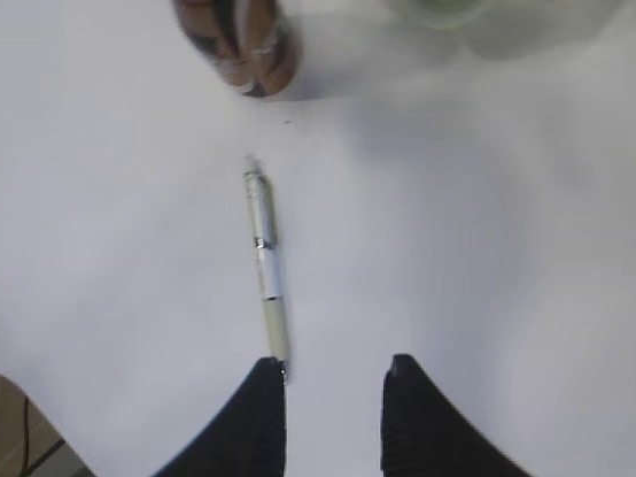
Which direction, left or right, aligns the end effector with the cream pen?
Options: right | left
left
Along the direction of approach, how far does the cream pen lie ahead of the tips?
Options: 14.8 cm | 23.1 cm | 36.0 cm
23.1 cm
